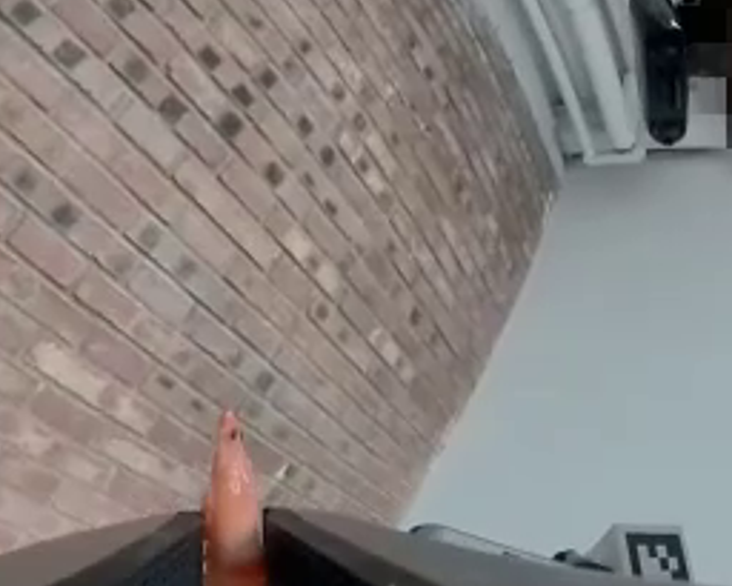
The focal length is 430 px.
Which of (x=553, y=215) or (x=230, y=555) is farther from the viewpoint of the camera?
(x=553, y=215)

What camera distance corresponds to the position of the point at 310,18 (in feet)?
2.50

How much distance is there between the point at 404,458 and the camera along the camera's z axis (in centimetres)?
113.4

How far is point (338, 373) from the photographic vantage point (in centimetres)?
90.6

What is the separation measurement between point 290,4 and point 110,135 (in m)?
0.44

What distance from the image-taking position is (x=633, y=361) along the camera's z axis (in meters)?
1.22

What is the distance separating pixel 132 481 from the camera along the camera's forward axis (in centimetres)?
59.2

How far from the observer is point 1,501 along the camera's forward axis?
0.43m

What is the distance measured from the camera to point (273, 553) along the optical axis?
99 mm

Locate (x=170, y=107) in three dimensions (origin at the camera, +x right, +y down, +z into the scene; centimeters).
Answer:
(-28.2, -28.9, 58.0)

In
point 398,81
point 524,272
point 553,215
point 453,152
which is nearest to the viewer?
point 398,81

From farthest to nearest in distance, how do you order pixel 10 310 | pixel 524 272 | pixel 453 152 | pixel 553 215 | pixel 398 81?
pixel 553 215 > pixel 524 272 > pixel 453 152 > pixel 398 81 > pixel 10 310

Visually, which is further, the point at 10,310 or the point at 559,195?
the point at 559,195

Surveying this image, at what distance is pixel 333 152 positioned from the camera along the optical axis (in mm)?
830

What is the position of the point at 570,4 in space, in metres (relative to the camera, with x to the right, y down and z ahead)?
(0.599, -0.773, 1.091)

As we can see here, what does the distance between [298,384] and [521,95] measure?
1.24 meters

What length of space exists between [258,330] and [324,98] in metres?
0.46

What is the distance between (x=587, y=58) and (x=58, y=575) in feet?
5.04

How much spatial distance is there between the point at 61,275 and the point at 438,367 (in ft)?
3.11

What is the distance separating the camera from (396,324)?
1.02 metres

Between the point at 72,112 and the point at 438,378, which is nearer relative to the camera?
the point at 72,112

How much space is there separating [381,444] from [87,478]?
697mm

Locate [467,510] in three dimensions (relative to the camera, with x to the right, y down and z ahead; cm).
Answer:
(29.8, 58.2, 114.2)
